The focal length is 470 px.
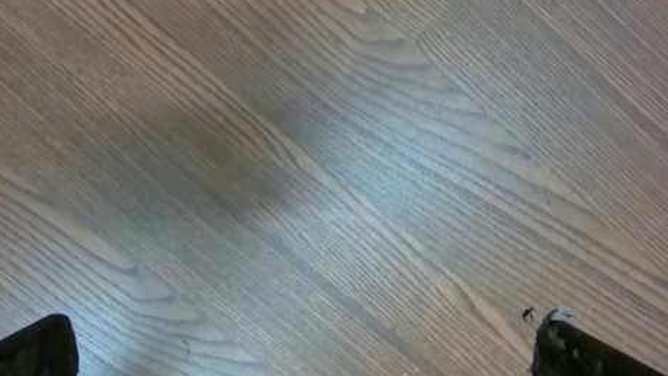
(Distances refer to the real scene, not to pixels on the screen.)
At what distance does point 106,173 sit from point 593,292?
0.429m

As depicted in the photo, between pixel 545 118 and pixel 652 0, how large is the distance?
0.445 feet

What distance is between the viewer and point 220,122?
0.373 meters

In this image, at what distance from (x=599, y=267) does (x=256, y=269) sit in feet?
0.988

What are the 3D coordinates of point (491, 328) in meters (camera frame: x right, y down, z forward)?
(0.137, 0.123, 0.423)

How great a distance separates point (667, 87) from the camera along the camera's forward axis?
0.418 meters

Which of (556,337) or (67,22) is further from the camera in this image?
(67,22)

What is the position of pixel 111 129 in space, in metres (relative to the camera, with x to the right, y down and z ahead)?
(-0.177, -0.046, 0.363)

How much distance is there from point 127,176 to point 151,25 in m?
0.121

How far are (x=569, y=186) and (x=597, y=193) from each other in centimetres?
2.7

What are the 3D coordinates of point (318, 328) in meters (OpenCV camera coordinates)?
(-0.014, 0.119, 0.404)

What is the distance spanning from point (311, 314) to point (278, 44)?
22.5 cm

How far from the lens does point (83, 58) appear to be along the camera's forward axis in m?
0.354

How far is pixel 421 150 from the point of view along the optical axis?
1.301ft

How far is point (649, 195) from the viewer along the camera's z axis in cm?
42.7

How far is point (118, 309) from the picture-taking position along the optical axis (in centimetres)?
38.1

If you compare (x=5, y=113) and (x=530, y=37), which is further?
(x=530, y=37)

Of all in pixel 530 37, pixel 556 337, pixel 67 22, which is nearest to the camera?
pixel 556 337

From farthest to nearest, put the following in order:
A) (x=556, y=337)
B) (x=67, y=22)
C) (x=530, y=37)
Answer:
1. (x=530, y=37)
2. (x=67, y=22)
3. (x=556, y=337)

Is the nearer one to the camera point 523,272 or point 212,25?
point 212,25

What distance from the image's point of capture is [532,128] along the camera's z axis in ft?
1.334

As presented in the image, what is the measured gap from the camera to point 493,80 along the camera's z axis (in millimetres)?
398

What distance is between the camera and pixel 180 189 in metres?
0.375
